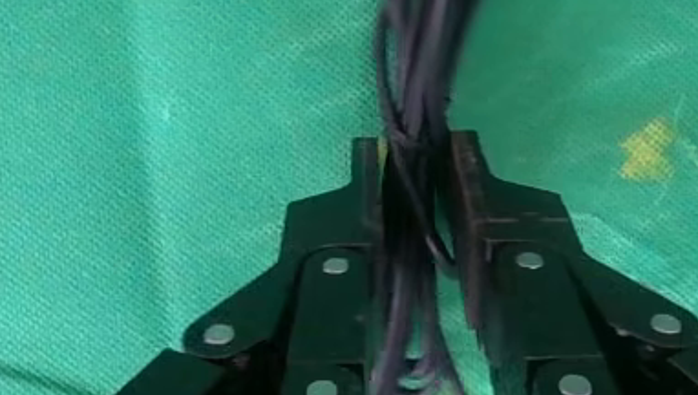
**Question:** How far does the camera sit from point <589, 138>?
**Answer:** About 18.0 cm.

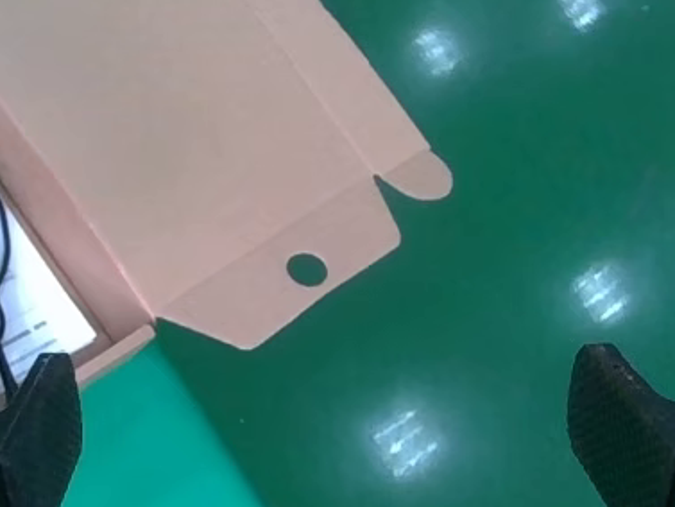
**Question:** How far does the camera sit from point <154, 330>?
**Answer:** About 40.8 cm.

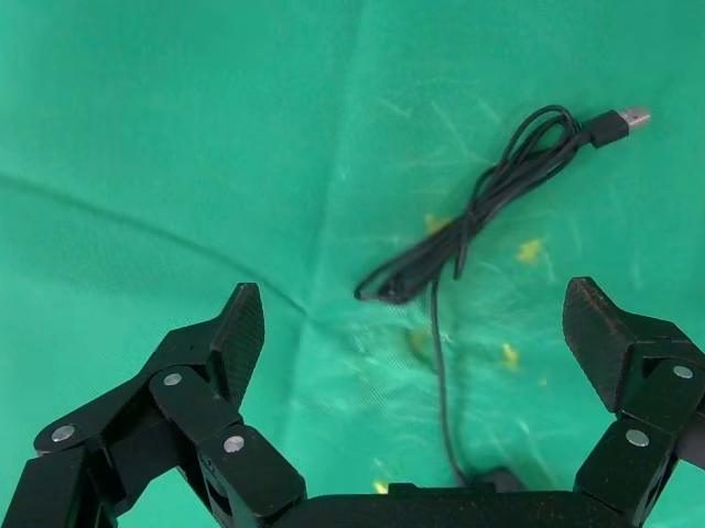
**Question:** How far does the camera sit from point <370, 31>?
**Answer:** About 24.0 cm.

